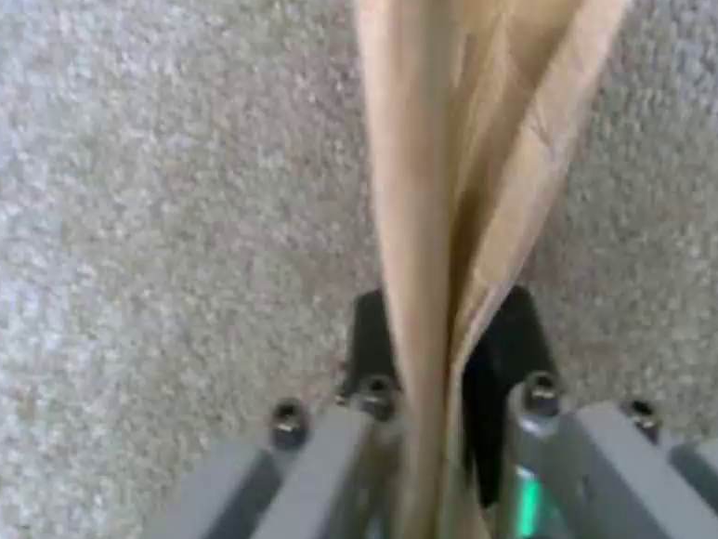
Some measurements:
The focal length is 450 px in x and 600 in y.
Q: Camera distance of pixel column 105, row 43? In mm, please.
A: Maybe 156 mm.
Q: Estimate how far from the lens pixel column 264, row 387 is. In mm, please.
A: That's 144 mm.
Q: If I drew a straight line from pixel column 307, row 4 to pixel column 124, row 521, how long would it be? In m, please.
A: 0.138 m
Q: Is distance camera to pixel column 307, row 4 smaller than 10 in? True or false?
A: true
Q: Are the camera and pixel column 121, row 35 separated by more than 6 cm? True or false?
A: true
